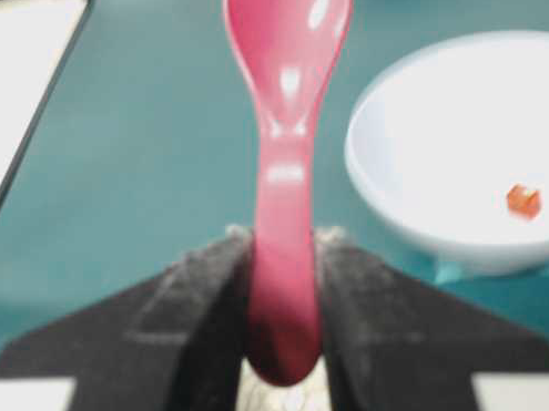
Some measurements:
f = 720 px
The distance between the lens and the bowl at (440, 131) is 0.425 m.
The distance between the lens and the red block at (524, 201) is 0.380 m.
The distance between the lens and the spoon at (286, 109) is 0.176 m.
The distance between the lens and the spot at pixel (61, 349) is 0.089 m.
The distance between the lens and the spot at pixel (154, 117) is 0.556 m.
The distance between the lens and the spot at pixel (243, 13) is 0.184 m.
